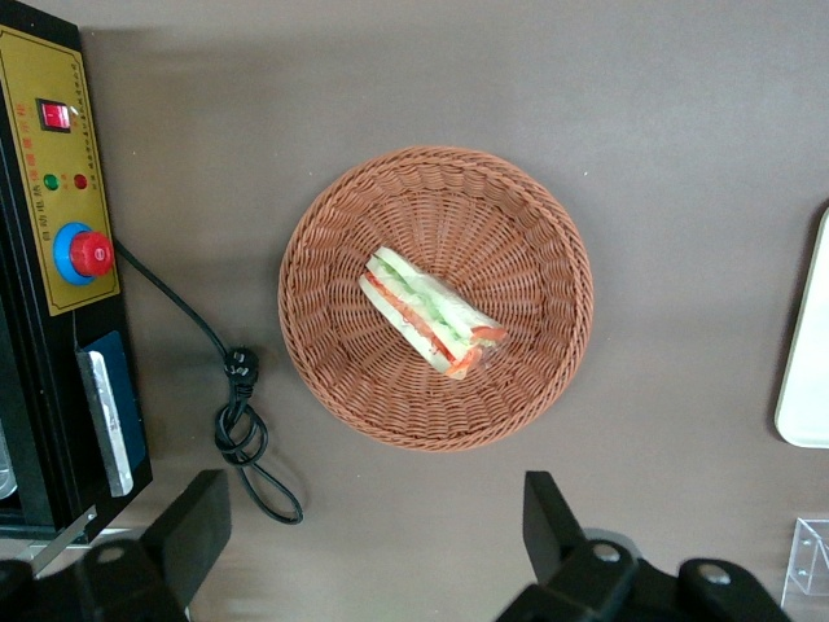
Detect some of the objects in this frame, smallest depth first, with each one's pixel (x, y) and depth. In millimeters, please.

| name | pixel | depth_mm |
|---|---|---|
| wrapped sandwich | [452, 336] | 406 |
| brown wicker basket | [476, 220] | 481 |

